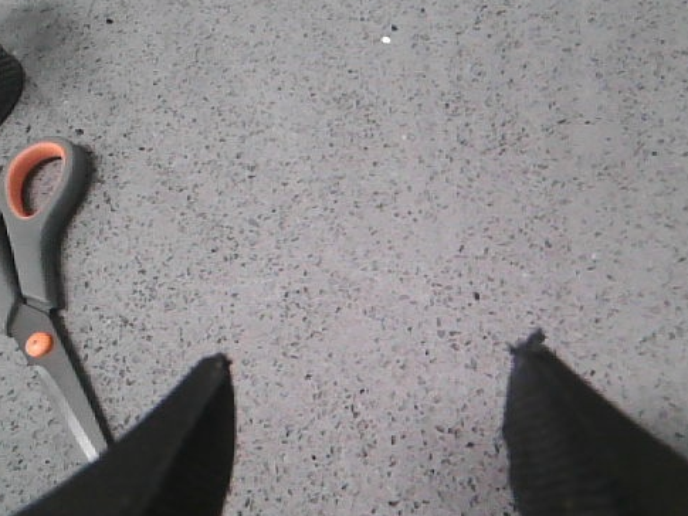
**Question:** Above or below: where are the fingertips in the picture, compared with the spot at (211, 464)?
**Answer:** above

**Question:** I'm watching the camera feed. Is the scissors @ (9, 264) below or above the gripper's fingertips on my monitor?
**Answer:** above

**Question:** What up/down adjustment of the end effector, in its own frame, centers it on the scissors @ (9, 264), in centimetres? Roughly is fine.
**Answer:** down 5

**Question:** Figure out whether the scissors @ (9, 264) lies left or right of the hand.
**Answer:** left

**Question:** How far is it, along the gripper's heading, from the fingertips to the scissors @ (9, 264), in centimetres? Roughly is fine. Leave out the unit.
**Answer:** 18

